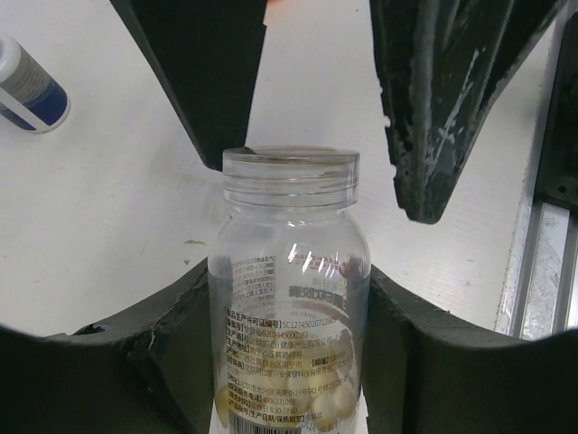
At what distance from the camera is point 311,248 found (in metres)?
0.092

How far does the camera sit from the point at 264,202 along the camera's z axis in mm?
91

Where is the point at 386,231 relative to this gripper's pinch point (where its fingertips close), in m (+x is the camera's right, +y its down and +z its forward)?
(0.076, -0.010, 0.128)

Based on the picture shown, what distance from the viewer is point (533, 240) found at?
0.904ft

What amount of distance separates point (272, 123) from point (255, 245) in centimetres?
23.2

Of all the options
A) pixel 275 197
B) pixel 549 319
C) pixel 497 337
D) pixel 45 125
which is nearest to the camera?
pixel 497 337

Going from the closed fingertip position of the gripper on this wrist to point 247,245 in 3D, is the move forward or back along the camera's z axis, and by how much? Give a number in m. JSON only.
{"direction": "back", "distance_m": 0.055}

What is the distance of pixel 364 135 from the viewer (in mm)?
302

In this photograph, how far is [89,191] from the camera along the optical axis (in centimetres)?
29.2

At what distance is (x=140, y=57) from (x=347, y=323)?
0.334 meters

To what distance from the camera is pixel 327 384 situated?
3.84 inches

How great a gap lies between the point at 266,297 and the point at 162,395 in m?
0.032

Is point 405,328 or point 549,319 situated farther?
point 549,319

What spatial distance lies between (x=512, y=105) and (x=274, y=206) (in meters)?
0.310

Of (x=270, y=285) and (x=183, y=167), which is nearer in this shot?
(x=270, y=285)

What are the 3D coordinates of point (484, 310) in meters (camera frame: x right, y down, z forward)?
(0.143, 0.066, 0.258)

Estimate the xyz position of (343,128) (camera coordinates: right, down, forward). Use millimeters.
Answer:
(47, -79, 304)

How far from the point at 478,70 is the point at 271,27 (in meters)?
0.316

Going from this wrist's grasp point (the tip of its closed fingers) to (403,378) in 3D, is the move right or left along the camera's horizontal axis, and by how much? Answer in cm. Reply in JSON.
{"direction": "right", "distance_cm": 2.5}

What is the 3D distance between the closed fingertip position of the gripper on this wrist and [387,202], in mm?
159

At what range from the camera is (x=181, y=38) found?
0.349 feet

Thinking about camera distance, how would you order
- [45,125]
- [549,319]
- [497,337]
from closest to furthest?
1. [497,337]
2. [549,319]
3. [45,125]

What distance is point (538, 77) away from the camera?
31.5cm

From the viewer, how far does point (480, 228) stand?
0.276m

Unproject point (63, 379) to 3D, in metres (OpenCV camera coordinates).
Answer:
(-0.031, 0.022, 0.048)

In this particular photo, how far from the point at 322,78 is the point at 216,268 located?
264 millimetres

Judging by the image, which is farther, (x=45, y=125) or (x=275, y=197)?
(x=45, y=125)
